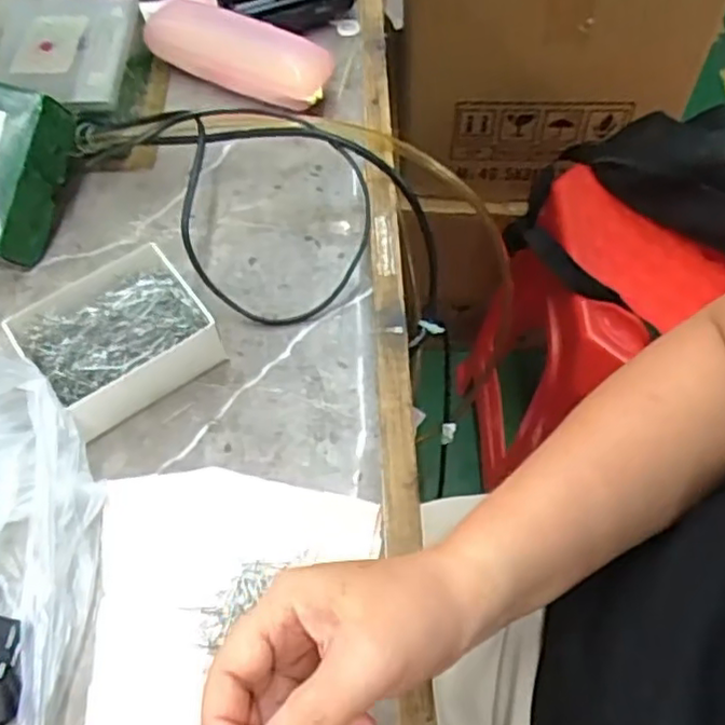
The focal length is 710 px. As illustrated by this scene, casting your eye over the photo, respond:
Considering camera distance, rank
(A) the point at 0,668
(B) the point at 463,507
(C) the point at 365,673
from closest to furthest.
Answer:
(C) the point at 365,673, (A) the point at 0,668, (B) the point at 463,507

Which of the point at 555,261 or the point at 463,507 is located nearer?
the point at 463,507

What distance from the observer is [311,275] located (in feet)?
1.572

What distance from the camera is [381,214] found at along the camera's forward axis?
1.553 feet

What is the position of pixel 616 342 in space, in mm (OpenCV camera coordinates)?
(227, -17, 642)

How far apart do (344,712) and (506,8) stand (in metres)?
0.686

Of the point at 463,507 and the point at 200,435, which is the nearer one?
the point at 200,435

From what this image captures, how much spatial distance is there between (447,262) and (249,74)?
513 mm

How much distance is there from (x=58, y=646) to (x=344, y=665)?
0.168 meters

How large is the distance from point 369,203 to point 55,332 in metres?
0.209

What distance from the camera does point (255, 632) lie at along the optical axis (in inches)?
10.39

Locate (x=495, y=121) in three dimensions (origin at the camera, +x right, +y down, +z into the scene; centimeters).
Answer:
(15.2, -27.3, 83.2)

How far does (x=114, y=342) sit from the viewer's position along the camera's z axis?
0.401 metres

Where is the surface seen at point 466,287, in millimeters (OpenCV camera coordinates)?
(153, -109, 1058)

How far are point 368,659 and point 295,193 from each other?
0.358 m

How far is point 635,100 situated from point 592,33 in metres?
0.101

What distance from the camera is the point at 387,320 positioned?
16.81 inches

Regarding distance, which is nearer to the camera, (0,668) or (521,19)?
(0,668)

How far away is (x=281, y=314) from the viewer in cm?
46.0

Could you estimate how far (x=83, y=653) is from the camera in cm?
35.0

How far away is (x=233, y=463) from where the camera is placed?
0.402 m

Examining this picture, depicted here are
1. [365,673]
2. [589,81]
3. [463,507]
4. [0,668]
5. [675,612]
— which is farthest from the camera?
[589,81]

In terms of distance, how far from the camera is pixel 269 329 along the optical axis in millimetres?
456
